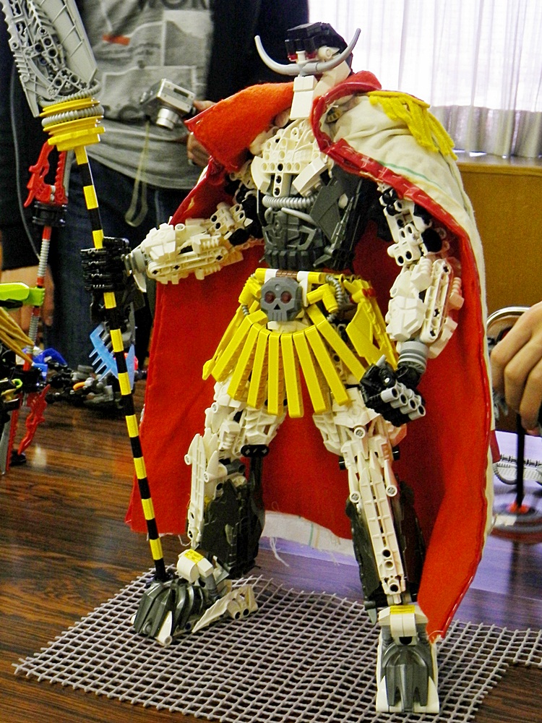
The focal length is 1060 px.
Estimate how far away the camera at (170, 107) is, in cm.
172.0
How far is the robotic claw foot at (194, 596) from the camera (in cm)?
77.5
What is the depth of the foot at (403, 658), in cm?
69.9
